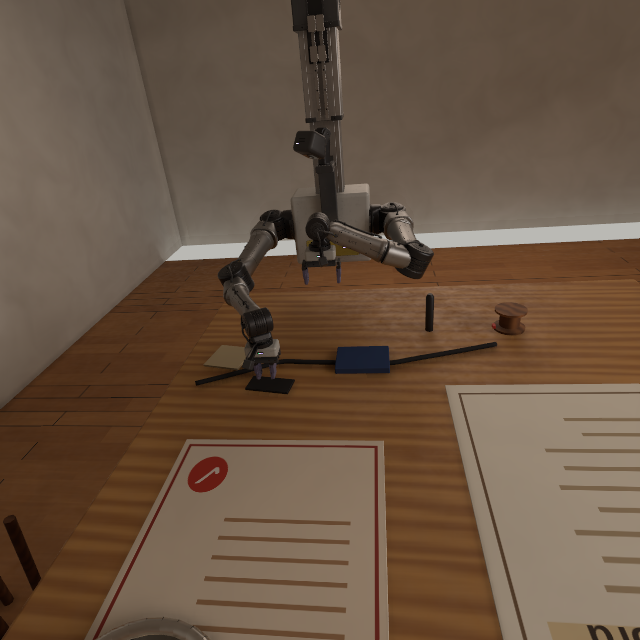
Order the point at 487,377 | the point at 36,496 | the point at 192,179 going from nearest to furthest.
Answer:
the point at 487,377 → the point at 36,496 → the point at 192,179

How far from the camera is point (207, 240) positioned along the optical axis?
17.647 feet

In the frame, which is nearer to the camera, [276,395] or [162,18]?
[276,395]

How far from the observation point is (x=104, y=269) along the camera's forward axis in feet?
12.770

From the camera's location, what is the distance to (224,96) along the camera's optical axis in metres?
4.616

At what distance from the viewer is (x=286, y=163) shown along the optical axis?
4.866 meters

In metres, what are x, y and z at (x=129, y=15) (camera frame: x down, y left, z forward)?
(-2.923, 1.829, 4.364)

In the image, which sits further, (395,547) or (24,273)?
(24,273)

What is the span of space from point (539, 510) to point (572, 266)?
357.0 centimetres

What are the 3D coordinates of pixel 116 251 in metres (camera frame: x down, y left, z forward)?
(-0.614, 1.825, 4.078)

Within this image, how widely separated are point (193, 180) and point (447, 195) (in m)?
2.784

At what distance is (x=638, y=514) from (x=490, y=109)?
4405mm

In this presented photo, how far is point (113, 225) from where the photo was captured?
4043 millimetres

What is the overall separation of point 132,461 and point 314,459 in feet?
1.535

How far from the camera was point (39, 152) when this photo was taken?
3178mm

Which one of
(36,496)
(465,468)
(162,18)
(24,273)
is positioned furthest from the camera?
(162,18)

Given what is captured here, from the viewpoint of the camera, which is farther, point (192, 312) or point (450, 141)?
point (450, 141)

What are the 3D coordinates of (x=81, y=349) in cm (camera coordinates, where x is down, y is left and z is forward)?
(21.9, 177.4, 338.1)

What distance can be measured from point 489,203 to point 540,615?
4671mm

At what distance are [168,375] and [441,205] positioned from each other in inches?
134.14

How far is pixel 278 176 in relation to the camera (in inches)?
194.47

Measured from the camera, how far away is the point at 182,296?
4.094m

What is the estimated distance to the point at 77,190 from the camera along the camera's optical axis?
3570 millimetres
